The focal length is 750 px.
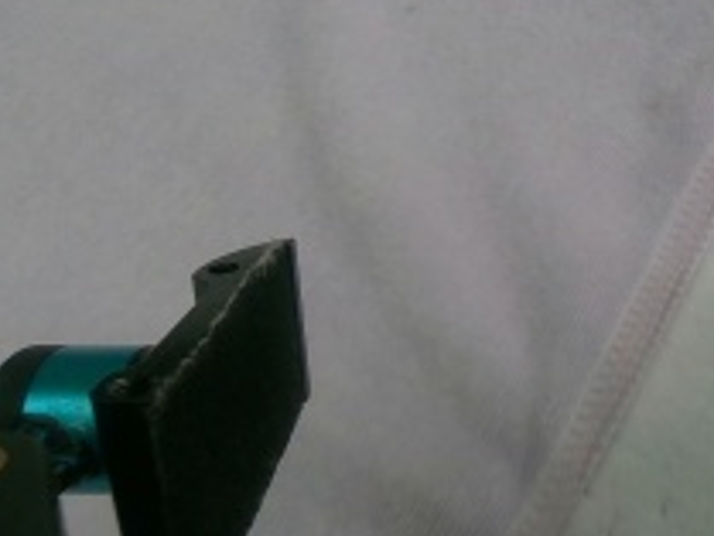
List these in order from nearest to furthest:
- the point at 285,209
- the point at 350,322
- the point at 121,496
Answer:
the point at 121,496
the point at 350,322
the point at 285,209

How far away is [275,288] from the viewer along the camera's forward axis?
3.85 inches

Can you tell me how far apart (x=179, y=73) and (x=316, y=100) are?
4.3cm

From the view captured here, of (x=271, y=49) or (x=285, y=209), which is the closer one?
(x=285, y=209)

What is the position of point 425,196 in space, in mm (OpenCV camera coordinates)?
(16, -16, 169)

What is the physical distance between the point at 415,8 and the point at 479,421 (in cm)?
12.0

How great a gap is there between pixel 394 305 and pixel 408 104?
5.7 cm

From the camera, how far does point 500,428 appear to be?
13.6 centimetres

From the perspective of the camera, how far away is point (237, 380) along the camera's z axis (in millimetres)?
87

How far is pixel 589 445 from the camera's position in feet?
0.426

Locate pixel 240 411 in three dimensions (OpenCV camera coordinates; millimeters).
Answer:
(-12, 16, 87)

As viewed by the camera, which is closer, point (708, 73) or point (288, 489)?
point (288, 489)

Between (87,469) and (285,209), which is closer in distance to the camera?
(87,469)

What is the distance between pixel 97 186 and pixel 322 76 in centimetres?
6.2

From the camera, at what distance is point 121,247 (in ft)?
0.600

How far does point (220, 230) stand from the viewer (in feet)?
0.586

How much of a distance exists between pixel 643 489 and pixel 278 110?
12.7 cm

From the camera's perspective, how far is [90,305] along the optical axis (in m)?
0.176

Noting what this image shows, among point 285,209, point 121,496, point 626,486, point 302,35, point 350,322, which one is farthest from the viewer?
point 302,35

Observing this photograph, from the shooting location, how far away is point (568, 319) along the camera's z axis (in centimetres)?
14.4

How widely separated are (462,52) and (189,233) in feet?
0.267

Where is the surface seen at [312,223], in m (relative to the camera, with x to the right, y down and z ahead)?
(-0.009, -0.010, 0.173)

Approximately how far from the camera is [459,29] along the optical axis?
195mm
